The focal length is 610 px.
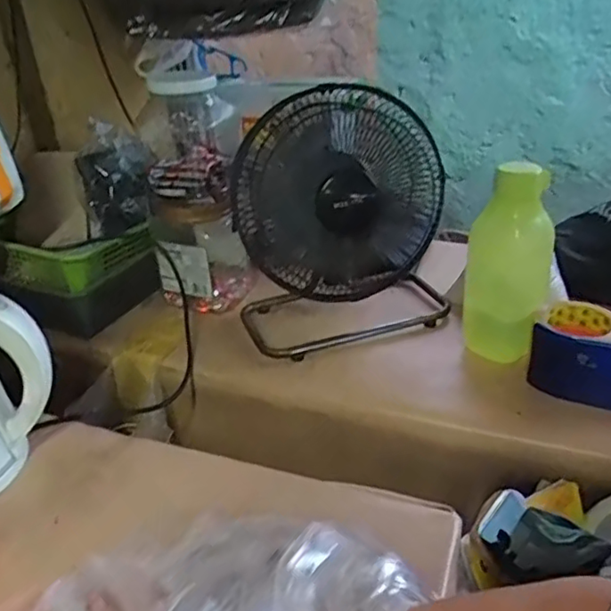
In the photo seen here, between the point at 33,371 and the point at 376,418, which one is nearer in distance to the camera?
the point at 33,371

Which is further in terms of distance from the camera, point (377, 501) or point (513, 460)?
point (513, 460)

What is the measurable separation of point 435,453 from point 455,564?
180 mm

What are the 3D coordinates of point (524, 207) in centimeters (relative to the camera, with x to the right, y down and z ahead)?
(24.6, -11.0, 68.3)

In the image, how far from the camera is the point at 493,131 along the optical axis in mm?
2351

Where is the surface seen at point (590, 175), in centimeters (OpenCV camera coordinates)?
(109.9, -50.1, 234.8)

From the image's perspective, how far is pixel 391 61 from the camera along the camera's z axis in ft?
7.83

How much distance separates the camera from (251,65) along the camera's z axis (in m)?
2.59

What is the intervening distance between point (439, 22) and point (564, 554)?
2.30 metres

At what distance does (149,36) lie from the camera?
1.08 meters

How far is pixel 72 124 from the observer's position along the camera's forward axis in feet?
3.55

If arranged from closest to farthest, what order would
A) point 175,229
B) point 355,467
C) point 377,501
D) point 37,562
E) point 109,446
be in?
1. point 37,562
2. point 377,501
3. point 109,446
4. point 355,467
5. point 175,229

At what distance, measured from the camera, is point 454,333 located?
34.62 inches

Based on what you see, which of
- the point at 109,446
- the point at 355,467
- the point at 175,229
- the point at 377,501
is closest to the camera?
the point at 377,501

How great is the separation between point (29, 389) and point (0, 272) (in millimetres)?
368

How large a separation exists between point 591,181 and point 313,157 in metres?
1.80

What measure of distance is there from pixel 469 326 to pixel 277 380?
0.847 feet

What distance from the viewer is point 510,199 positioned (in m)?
0.67

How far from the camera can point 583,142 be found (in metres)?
2.30

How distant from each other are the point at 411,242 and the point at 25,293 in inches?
24.01

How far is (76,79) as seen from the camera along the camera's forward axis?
1.06 metres

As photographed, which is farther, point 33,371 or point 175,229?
point 175,229

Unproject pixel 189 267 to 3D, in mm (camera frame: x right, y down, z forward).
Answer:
(-172, -56, 901)
